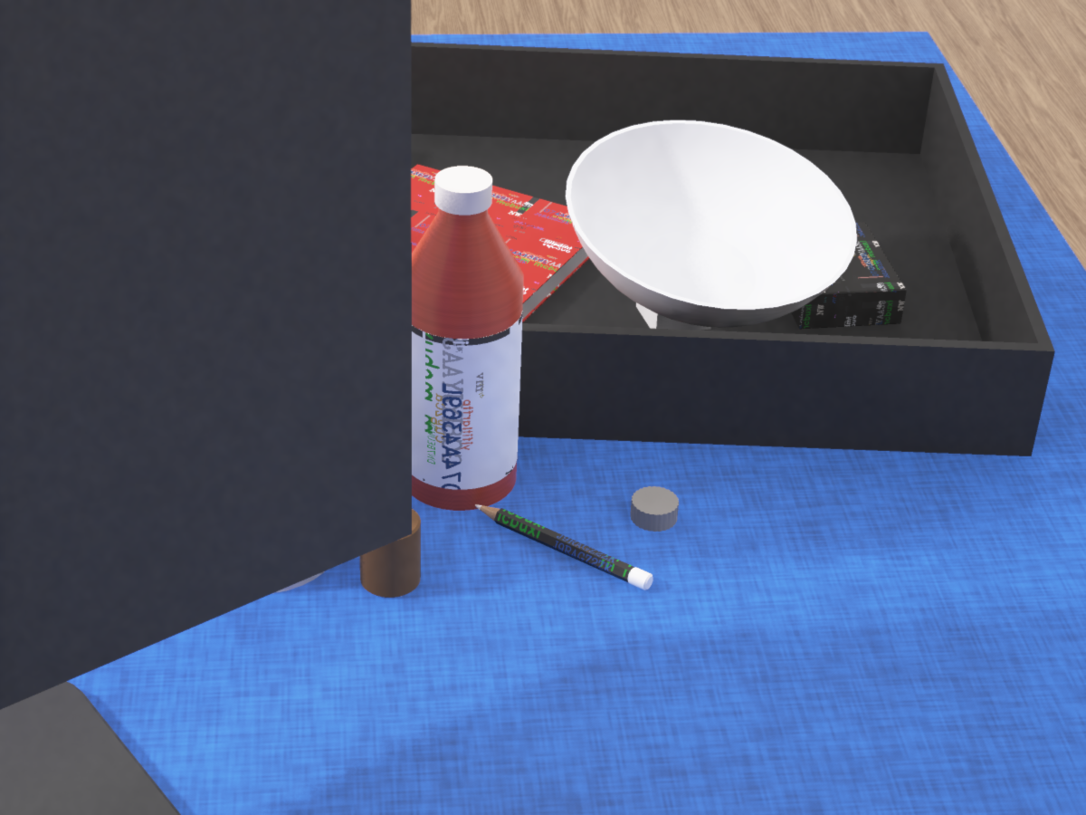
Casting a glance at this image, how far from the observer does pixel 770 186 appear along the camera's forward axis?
1.243 meters

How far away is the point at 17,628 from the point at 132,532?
0.062 meters

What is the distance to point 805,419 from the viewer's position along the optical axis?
112.7 centimetres

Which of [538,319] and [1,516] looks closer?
[1,516]

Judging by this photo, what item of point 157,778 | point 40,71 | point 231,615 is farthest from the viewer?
point 231,615

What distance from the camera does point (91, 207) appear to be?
725 millimetres

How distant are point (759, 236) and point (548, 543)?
0.302 meters

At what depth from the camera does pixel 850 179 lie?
4.665ft

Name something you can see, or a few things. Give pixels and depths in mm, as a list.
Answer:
- cap [654,509]: 1063 mm
- bowl [709,222]: 1249 mm

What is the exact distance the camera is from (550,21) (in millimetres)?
3673

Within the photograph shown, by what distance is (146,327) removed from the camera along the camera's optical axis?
30.25 inches

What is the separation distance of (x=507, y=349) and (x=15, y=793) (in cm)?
34.3

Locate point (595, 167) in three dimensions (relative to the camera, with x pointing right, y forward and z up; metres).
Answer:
(0.034, 1.214, 0.153)

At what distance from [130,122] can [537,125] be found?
75.7 cm

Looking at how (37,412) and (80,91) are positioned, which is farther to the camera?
(37,412)

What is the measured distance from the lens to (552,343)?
1099mm

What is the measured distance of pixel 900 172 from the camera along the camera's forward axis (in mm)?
1435

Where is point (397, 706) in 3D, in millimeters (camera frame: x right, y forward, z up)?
(-72, 942, -148)
